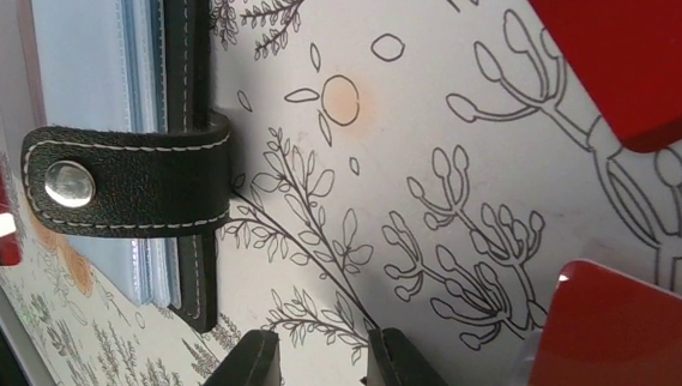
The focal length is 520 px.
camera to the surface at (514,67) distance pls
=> Approx. 6.8 centimeters
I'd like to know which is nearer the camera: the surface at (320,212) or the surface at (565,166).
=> The surface at (565,166)
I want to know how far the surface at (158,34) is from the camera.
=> Approx. 11.2 centimeters
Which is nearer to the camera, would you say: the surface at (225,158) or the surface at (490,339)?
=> The surface at (490,339)
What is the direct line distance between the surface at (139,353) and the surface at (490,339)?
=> Approx. 14.9 centimeters
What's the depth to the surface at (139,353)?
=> Approx. 18.8 centimeters
